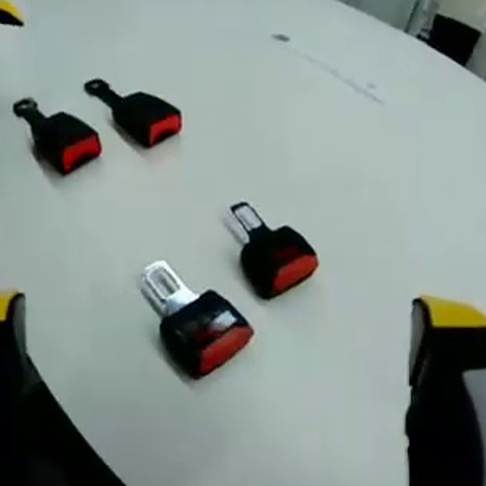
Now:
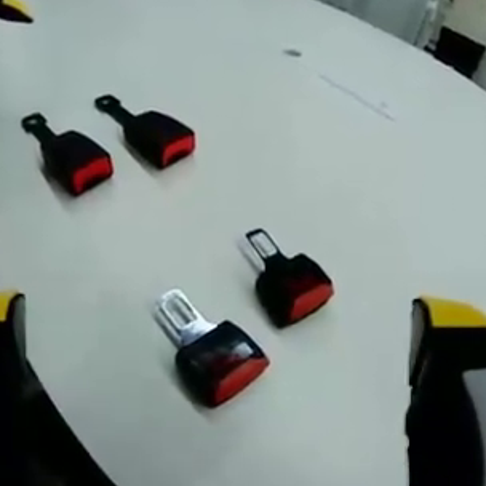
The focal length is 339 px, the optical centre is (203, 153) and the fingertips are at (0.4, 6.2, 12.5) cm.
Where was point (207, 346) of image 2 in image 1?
[190, 315]
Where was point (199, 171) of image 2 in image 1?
[185, 149]
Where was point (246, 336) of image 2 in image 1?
[229, 305]
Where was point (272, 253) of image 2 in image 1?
[256, 225]
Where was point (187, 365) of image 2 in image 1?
[172, 335]
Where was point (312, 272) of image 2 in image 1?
[296, 243]
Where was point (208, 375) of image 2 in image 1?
[192, 344]
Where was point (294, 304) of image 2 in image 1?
[278, 274]
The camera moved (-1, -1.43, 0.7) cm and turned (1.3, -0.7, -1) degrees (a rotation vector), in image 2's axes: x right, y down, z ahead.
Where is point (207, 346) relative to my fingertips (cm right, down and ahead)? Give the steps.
In image 1: (190, 315)
Lens distortion: too large to triangulate
Estimated depth ≈ 19.1 cm
Right of the camera ≈ 0.2 cm
Down from the camera ≈ 12.2 cm
From the fingertips = (right, down, depth) - fingertips = (0.2, 12.2, 19.1) - (0.4, 6.2, 12.5) = (-0.2, 6.0, 6.6) cm
If I closed now, would that point be between the fingertips? no
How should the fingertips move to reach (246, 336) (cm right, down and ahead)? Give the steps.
In image 1: (229, 305)
Lens distortion: too large to triangulate
Estimated depth ≈ 19.9 cm
Right of the camera ≈ 2.9 cm
Down from the camera ≈ 12.0 cm
From the fingertips = (right, down, depth) - fingertips = (2.9, 12.0, 19.9) - (0.4, 6.2, 12.5) = (2.5, 5.8, 7.4) cm
If I closed now, would that point be between the fingertips? no
